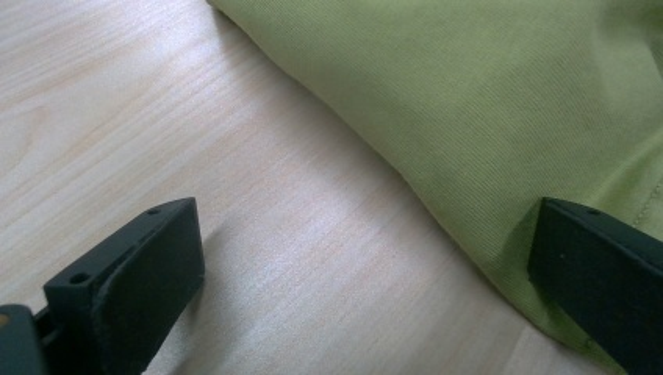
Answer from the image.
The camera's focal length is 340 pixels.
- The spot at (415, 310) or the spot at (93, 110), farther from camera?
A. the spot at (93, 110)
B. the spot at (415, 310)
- A
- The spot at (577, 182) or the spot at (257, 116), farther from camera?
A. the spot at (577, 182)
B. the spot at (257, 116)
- B
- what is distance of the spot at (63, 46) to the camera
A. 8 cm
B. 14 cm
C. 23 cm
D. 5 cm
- B
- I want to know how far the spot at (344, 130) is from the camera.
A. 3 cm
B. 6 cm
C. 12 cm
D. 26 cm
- C
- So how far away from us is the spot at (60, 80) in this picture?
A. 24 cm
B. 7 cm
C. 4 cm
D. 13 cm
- D
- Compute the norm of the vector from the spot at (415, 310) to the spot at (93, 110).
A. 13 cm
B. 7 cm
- A
